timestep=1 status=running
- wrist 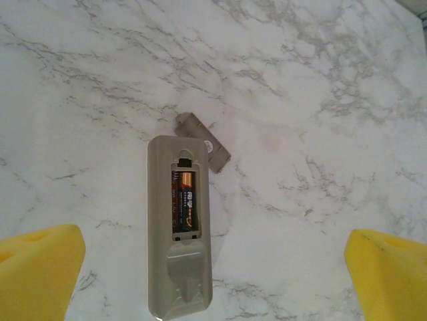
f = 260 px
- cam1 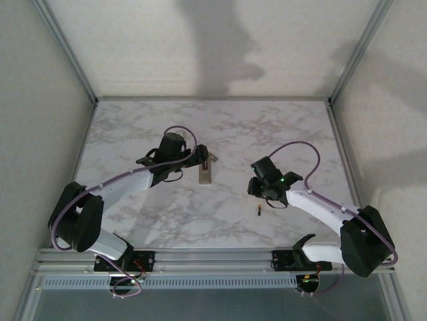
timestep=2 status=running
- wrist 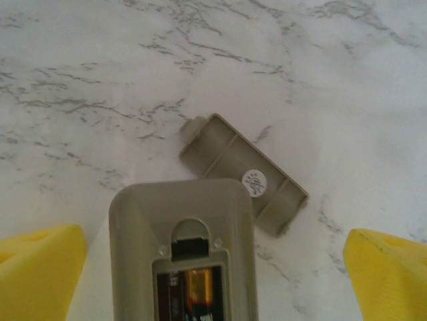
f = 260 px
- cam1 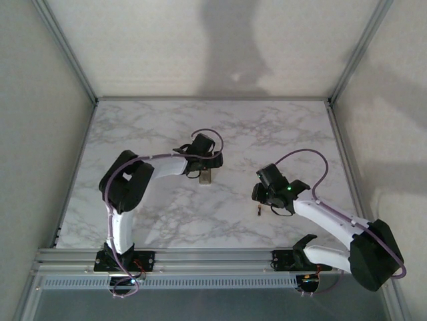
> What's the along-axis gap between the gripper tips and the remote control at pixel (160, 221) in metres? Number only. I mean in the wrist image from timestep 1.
0.07
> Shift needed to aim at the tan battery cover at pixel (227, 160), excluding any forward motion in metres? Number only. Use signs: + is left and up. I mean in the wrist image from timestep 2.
0.00, 0.02
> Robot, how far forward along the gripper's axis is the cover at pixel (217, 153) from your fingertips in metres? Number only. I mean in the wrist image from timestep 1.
0.14
